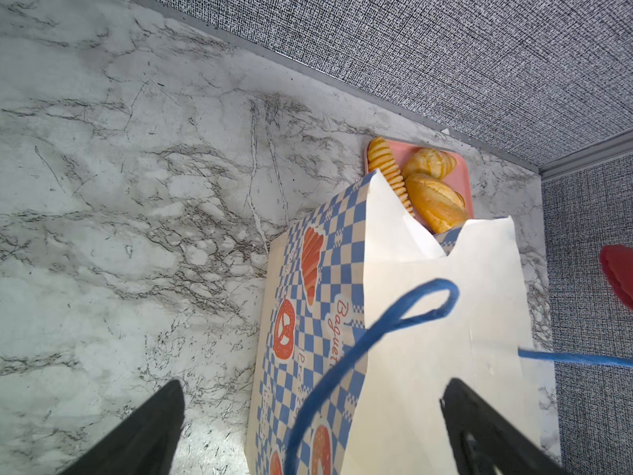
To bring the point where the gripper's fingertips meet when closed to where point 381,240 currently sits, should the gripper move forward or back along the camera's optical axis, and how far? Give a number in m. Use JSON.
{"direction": "forward", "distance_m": 0.078}

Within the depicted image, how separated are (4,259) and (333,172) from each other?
0.439 m

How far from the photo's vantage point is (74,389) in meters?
0.288

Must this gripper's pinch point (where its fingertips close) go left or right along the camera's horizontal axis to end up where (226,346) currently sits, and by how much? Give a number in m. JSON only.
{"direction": "left", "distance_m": 0.120}

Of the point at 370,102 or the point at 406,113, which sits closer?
the point at 370,102

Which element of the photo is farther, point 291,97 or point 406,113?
point 406,113

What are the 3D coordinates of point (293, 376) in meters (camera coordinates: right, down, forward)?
(-0.019, 0.105, 0.211)

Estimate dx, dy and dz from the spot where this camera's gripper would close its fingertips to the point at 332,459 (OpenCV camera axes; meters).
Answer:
(0.012, 0.064, 0.053)

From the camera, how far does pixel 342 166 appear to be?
0.484 meters

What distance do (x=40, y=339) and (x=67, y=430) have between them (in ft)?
0.321

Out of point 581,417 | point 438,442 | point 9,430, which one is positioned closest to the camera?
point 438,442

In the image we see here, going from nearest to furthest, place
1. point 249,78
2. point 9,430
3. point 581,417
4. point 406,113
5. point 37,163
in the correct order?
point 9,430 < point 37,163 < point 249,78 < point 406,113 < point 581,417

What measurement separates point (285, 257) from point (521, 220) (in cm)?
67.2

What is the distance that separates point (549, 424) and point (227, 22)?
1.024 m

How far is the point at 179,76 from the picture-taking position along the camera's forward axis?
0.388m

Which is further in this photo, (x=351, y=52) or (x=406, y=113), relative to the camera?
(x=406, y=113)

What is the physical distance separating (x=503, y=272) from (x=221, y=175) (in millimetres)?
356

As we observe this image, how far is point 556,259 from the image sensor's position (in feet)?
2.363

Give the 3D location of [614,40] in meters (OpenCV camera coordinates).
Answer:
(0.469, -0.291, 0.435)

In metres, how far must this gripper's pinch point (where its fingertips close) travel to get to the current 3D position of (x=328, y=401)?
0.090

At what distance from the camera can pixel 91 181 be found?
324 millimetres

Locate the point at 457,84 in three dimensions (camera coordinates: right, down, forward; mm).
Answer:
(267, -270, 514)

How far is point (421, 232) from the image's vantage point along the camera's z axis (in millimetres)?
187

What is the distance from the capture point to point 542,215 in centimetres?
71.8

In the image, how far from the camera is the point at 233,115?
41.3 cm

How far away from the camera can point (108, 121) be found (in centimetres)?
34.2

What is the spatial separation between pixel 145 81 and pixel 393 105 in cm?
44.4
